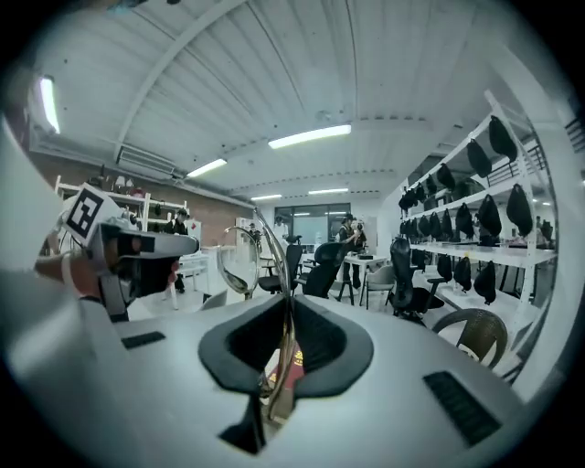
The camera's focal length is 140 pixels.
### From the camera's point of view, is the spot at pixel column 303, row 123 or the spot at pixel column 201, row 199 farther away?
The spot at pixel column 201, row 199.

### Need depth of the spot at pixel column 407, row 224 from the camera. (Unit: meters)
~1.7 meters.

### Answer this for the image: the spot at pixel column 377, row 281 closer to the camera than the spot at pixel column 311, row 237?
Yep.

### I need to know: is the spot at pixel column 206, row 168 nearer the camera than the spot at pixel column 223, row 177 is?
Yep.

